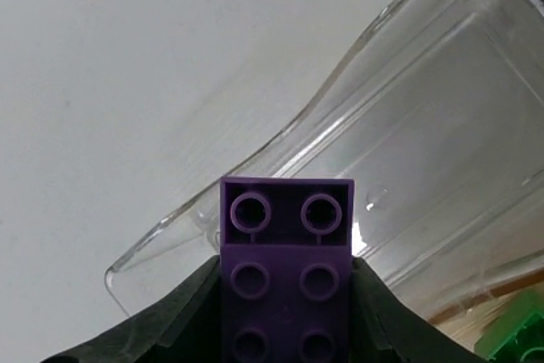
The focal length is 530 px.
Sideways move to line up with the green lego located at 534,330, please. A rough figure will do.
85 millimeters to the right

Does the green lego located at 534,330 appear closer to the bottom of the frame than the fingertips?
yes

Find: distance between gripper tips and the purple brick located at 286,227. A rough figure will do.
21 millimeters

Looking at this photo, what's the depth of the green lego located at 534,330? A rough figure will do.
181 millimeters

